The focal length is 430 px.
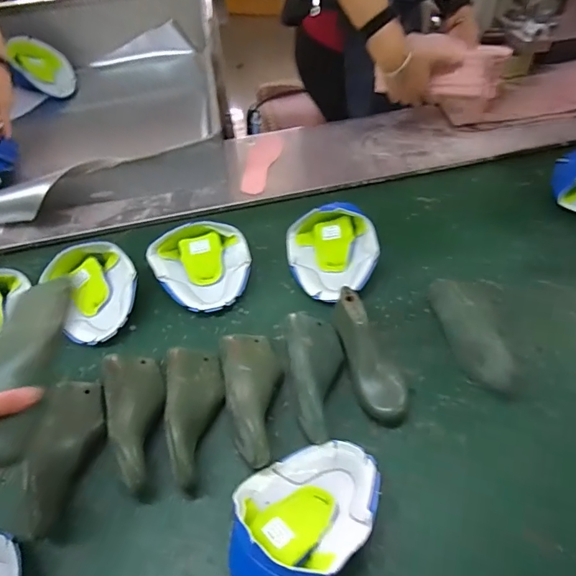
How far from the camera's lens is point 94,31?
1264mm

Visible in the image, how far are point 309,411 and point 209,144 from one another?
0.563 meters

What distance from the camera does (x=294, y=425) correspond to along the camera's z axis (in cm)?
61.0

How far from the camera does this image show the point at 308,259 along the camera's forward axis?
794mm

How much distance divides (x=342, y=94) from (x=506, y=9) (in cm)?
47.2

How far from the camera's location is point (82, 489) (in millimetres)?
550

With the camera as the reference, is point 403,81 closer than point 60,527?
No

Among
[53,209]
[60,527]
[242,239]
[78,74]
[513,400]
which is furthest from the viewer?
[78,74]

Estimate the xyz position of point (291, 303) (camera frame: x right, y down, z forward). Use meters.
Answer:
(0.006, 0.026, 0.742)

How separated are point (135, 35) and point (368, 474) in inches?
53.00

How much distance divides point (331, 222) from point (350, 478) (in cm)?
43.0

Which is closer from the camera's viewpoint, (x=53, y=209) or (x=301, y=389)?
(x=301, y=389)

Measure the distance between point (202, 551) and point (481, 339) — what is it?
1.487ft

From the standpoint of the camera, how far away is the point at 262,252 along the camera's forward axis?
81.4 cm

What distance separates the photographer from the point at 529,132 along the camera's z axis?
3.256 ft

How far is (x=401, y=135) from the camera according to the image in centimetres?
102.0

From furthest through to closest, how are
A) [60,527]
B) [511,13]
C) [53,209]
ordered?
[511,13] > [53,209] > [60,527]

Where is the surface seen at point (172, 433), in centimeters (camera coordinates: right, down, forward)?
(-14.2, 18.0, 53.6)

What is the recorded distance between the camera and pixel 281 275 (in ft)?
2.559

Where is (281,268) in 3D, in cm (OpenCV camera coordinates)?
(-1.2, -3.6, 78.9)

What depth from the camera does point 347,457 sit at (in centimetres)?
54.9

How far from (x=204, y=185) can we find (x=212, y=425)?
0.521m

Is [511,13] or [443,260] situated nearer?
[443,260]
